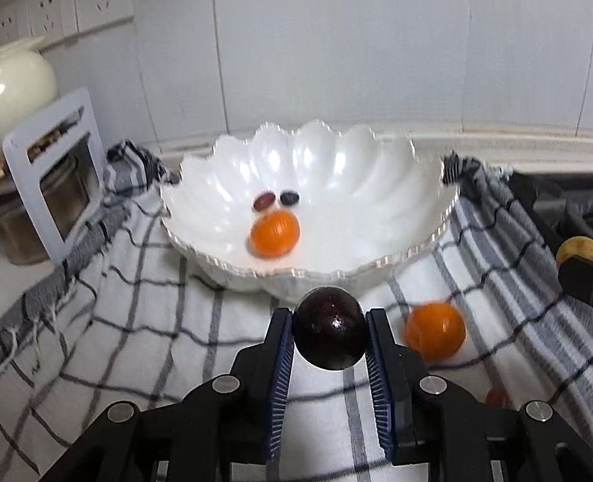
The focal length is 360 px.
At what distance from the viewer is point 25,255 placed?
35.3 cm

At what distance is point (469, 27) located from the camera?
37.6 centimetres

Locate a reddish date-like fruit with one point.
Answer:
[265, 201]

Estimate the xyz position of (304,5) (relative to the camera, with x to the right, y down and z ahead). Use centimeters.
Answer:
(0.4, -28.7, 36.5)

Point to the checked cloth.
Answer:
[148, 332]

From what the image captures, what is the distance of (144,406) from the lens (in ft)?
0.737

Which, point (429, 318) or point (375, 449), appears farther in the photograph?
point (429, 318)

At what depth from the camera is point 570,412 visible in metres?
0.170

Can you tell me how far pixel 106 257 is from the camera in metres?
0.347

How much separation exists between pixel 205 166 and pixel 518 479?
0.395 meters

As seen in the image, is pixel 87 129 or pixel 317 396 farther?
pixel 87 129

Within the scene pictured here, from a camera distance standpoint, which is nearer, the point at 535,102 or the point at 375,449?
the point at 375,449

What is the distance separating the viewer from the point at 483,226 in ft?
1.153

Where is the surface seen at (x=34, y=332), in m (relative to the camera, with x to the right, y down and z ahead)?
(-0.262, 0.093, 0.273)

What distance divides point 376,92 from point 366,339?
407 mm

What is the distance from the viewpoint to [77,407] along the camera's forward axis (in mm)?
219

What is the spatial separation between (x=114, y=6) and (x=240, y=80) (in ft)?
0.684

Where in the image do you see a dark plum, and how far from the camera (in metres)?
(330,328), 0.110 metres

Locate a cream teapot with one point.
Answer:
(3, 106)

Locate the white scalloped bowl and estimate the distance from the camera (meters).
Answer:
[379,177], 0.414 meters

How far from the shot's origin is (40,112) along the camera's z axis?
289mm

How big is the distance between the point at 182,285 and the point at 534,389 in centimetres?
31.5
